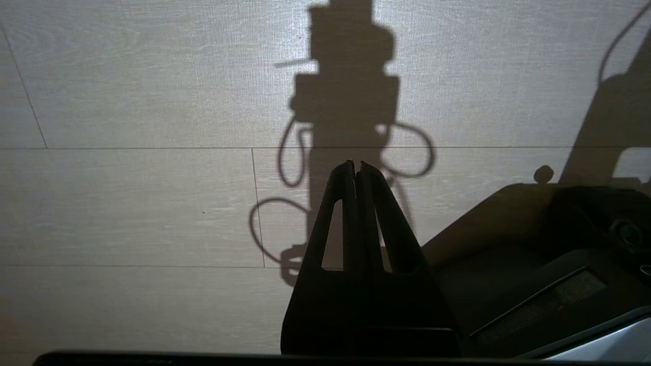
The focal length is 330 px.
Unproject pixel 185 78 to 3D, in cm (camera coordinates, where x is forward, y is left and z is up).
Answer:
(41.0, 17.4, 13.5)

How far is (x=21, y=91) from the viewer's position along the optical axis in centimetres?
42.3

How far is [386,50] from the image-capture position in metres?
0.392

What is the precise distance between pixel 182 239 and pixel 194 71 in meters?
0.250

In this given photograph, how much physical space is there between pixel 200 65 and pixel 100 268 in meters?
0.376

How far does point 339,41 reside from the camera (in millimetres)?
390

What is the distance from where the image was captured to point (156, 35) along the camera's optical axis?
39.1 cm

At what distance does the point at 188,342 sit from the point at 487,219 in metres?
0.548

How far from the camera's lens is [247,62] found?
0.401 metres

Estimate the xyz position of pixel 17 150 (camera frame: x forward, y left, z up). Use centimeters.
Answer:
(45.7, 42.9, 5.0)

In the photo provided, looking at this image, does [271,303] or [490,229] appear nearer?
[490,229]

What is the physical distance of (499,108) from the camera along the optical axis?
1.368 ft

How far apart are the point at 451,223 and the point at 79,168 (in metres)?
0.538

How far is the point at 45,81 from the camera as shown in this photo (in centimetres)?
41.7

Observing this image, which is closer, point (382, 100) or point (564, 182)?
point (382, 100)

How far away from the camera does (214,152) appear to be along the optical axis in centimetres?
44.7

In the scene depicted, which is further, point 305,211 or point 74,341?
point 74,341

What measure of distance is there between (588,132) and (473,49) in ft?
0.638

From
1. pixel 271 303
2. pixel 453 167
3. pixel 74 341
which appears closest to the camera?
pixel 453 167

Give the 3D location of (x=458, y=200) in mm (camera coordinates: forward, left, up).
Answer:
(469, -188, -19)

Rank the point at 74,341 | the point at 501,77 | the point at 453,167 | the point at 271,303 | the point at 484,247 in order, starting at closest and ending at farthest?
1. the point at 501,77
2. the point at 453,167
3. the point at 484,247
4. the point at 271,303
5. the point at 74,341

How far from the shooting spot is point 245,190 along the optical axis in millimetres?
469

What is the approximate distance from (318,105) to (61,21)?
317mm
